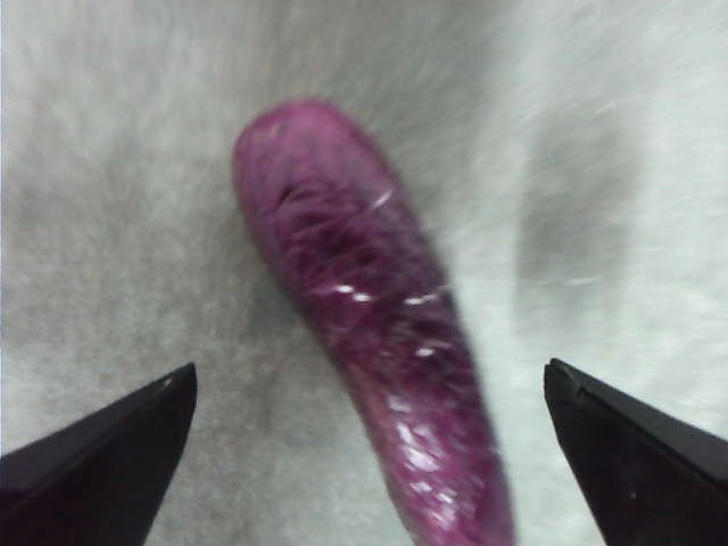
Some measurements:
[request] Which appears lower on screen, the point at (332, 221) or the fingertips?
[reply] The fingertips are lower in the photo.
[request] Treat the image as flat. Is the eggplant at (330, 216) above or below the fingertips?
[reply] In the image, the eggplant at (330, 216) is above the fingertips.
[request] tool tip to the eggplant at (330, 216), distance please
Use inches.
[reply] Looks like 1.7 in.
